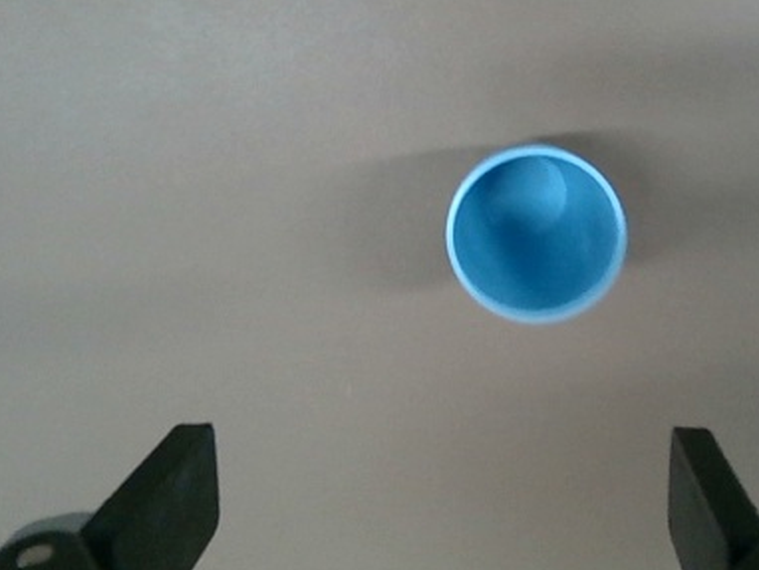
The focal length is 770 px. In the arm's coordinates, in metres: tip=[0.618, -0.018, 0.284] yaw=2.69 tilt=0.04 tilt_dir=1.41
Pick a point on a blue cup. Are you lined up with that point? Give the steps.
Blue cup: at (535, 227)
Spot straight below the gripper: (463, 278)
Error right in the picture ≈ 0.038 m
Error up in the picture ≈ 0.002 m
Picture right, in the arm's axes = (cos(yaw), sin(yaw)) = (cos(2.69), sin(2.69)) = (-0.900, 0.436)
Picture up, in the arm's axes = (-sin(yaw), cos(yaw)) = (-0.436, -0.900)
Move = error right * picture right + error up * picture up = 0.038 * (-0.900, 0.436) + 0.002 * (-0.436, -0.900) = (-0.035, 0.015) m
New position = tip + move = (0.618, -0.018) + (-0.035, 0.015) = (0.583, -0.003) m
Length of the move = sqrt((-0.035)^2 + 0.015^2) = 0.038 m
Lined up (within 0.02 m)? 0.038 >= 0.02, so no
